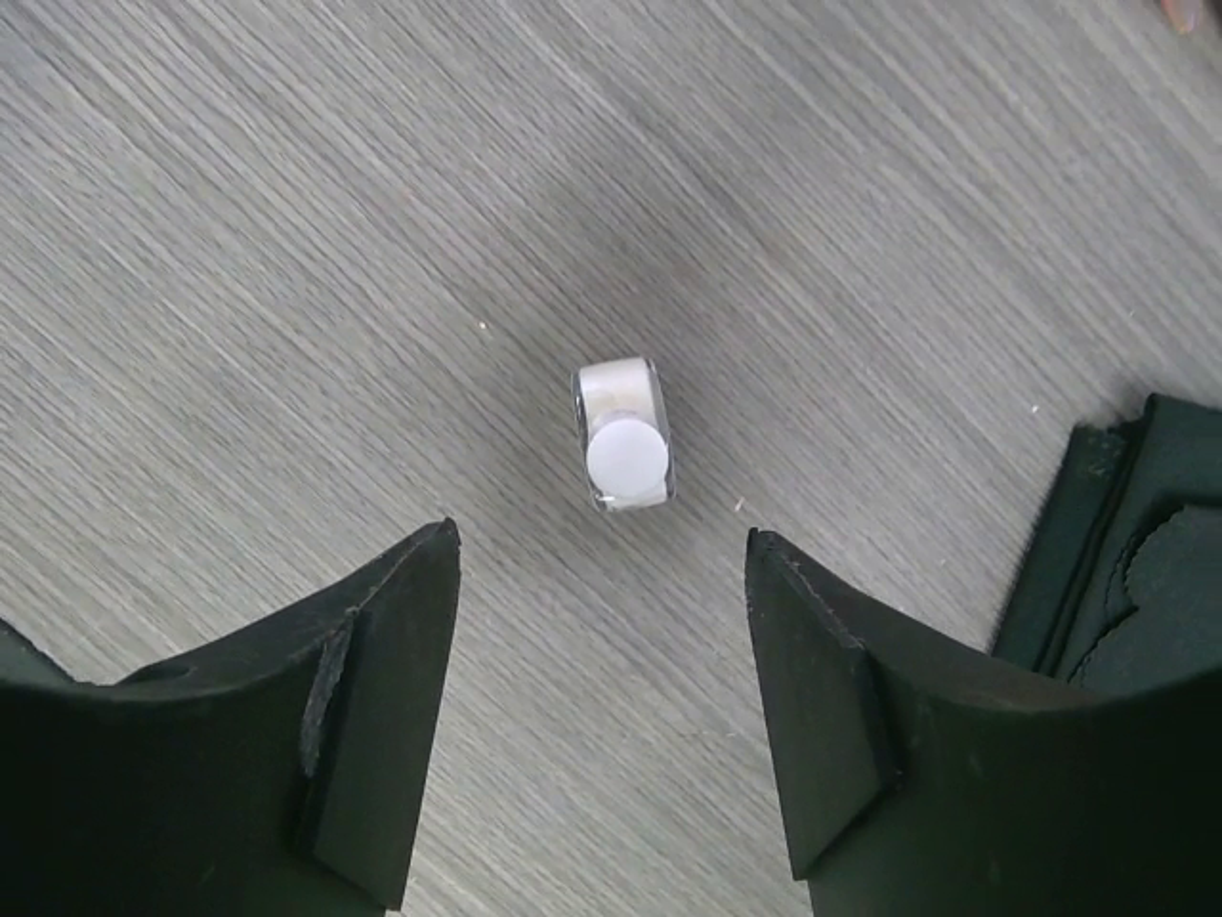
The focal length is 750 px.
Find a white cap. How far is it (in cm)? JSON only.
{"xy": [625, 457], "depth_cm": 13.9}
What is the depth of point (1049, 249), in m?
0.196
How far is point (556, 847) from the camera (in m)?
0.225
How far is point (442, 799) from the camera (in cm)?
22.2
